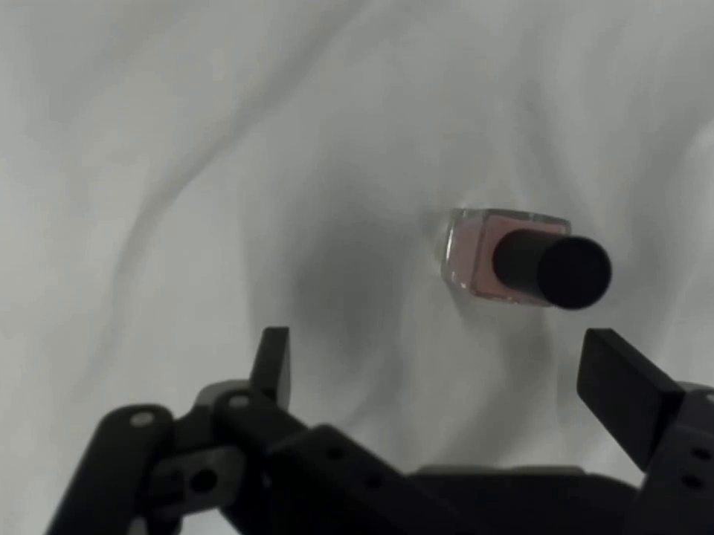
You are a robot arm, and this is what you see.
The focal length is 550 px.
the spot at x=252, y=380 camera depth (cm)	13
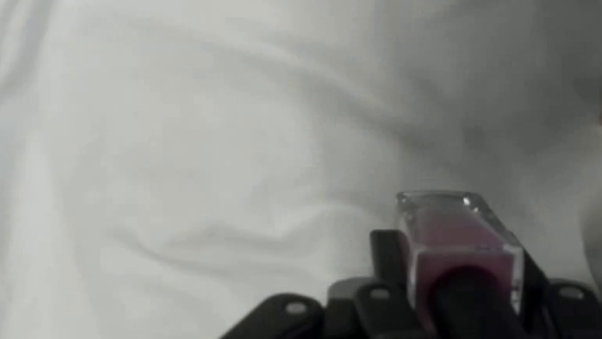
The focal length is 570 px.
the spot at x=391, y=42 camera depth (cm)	25
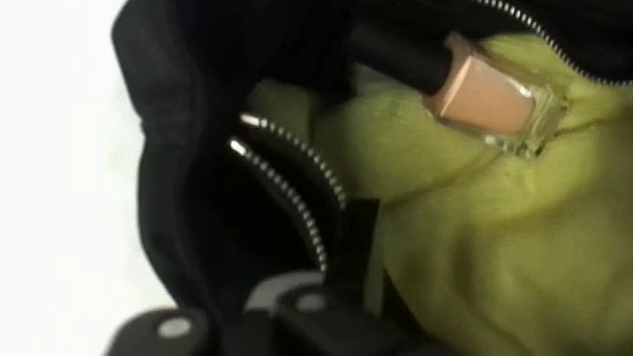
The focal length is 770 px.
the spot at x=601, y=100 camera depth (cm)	26
